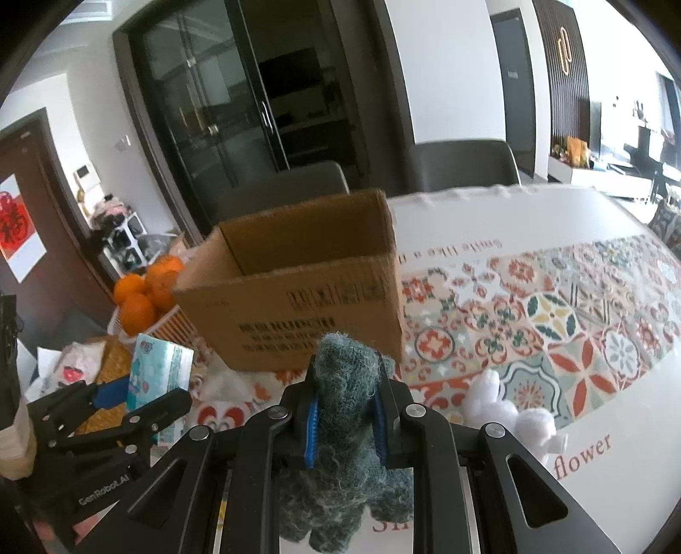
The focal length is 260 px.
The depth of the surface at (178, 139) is 1.20 metres.
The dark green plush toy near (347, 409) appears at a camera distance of 0.08 metres.
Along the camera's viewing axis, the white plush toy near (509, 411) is 0.18 metres out.
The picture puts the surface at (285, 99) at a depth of 2.49 metres.
